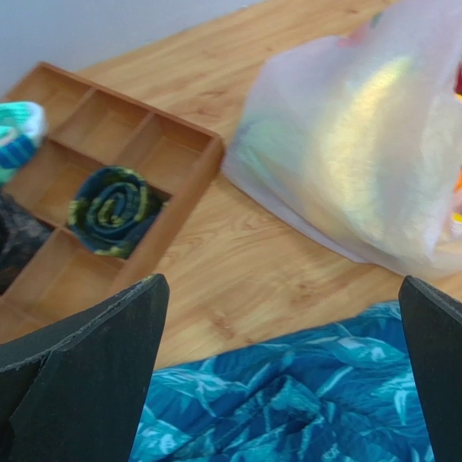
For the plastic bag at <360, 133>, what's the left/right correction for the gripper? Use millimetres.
From here, 66 millimetres to the right.
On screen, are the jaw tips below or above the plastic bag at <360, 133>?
The jaw tips appear below the plastic bag at <360, 133> in the shot.
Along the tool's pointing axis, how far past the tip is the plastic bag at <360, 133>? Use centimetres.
22.8 centimetres forward.
